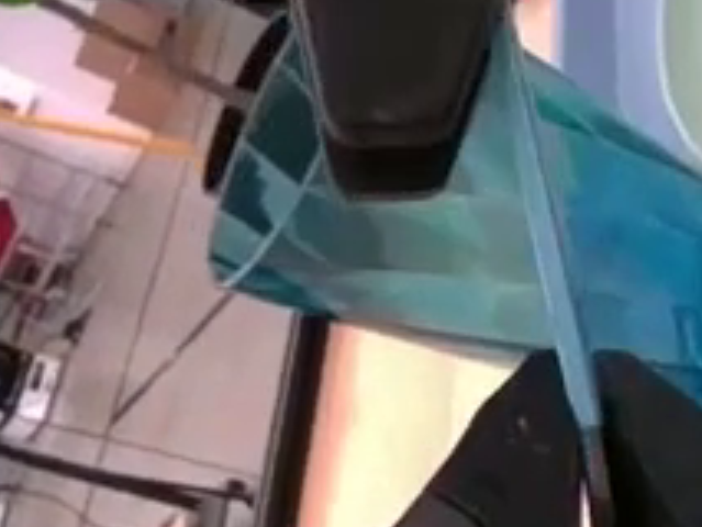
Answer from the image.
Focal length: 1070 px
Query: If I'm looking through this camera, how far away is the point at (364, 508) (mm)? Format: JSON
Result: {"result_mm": 534}
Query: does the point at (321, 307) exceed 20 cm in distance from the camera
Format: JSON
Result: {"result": true}
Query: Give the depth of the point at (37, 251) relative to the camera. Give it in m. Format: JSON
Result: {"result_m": 5.272}
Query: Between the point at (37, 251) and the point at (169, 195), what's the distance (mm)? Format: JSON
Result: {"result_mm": 774}
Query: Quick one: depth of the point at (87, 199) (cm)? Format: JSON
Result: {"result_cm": 545.8}
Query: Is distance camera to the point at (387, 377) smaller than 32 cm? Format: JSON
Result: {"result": false}
